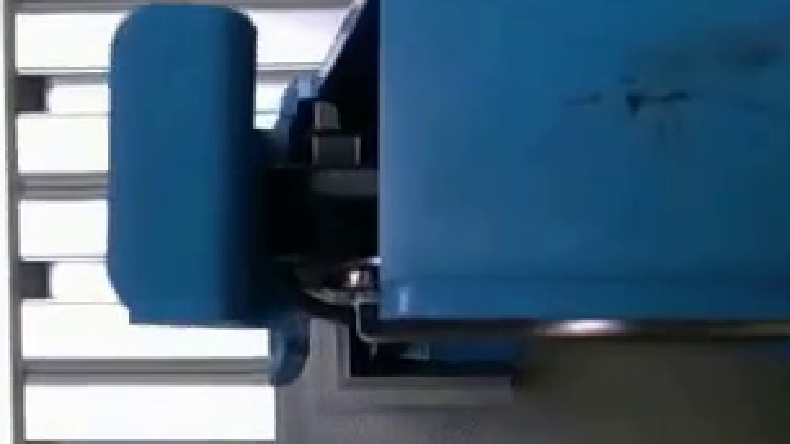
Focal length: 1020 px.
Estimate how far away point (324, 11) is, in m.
0.21
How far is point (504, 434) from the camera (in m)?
0.21
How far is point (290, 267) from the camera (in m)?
0.06
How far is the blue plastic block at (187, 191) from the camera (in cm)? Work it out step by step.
Physical span ≈ 1.5 cm
Endpoints: (187, 6), (187, 323)
Apparent span = 323 - 6 = 317 px
Depth = focal length · physical span / apparent span = 1020 · 1.5 / 317 = 4.8 cm
